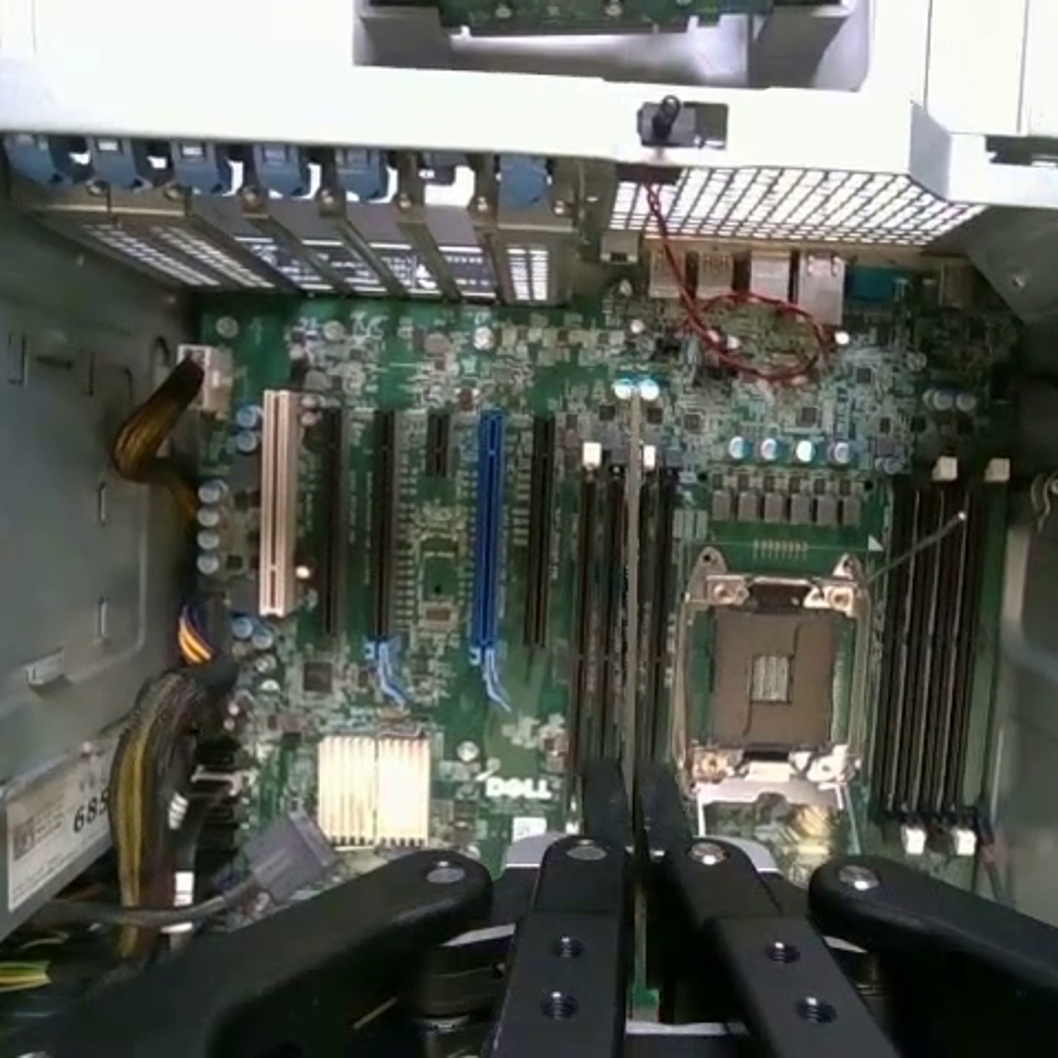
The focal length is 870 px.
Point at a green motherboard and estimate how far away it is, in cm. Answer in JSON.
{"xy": [448, 463], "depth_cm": 34.1}
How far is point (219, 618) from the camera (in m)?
0.340
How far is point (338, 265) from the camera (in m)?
0.290
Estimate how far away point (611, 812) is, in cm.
12.6
